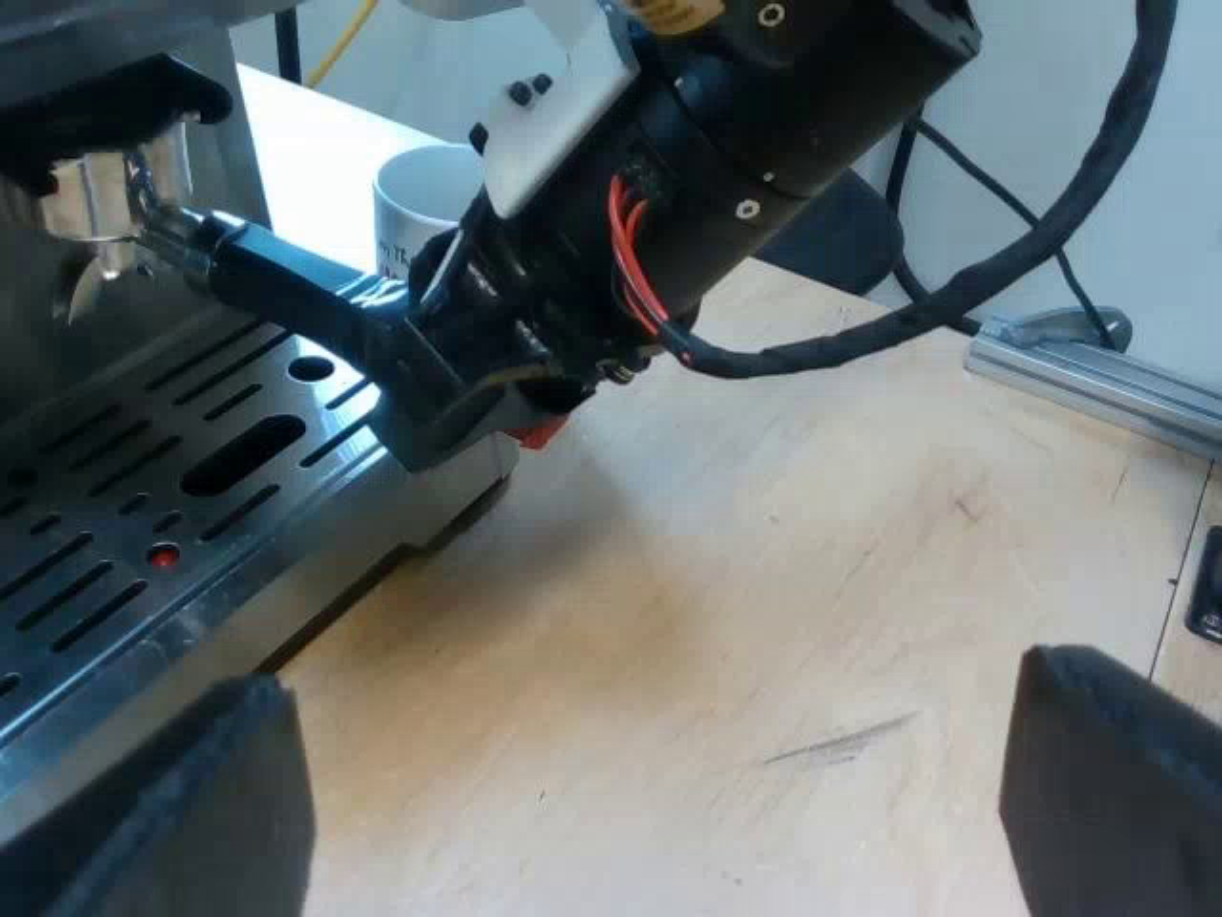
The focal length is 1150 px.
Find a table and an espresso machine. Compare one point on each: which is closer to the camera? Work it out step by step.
Table: pixel (802, 574), depth ≈ 50.3 cm
Espresso machine: pixel (115, 96), depth ≈ 34.6 cm
Depths: 34.6 < 50.3
Closer to the camera: espresso machine
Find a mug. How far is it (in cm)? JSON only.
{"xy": [421, 191], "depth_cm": 56.5}
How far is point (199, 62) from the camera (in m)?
0.43
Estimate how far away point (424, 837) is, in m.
0.39
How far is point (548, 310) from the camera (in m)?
0.31
